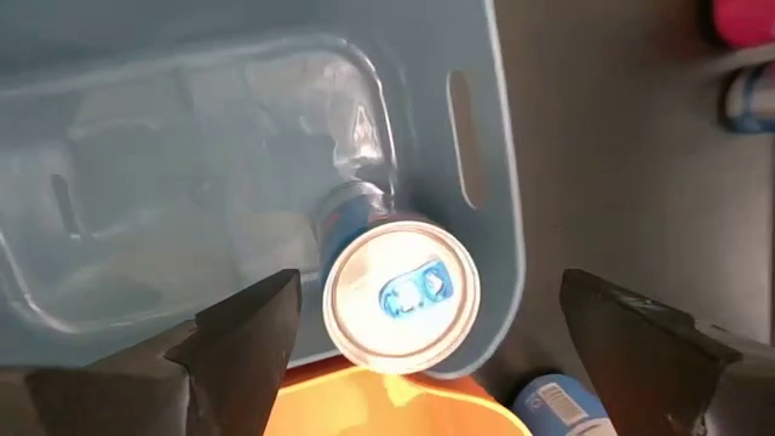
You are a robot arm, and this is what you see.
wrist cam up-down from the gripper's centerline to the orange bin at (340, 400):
Down: 158 millimeters.
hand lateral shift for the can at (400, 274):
Left: 8 millimeters.
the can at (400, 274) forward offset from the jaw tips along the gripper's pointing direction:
21 millimeters.
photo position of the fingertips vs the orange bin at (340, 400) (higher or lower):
Higher.
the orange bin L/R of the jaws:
Left.
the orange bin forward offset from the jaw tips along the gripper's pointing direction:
117 millimeters.
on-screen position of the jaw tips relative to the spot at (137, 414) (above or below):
Above.
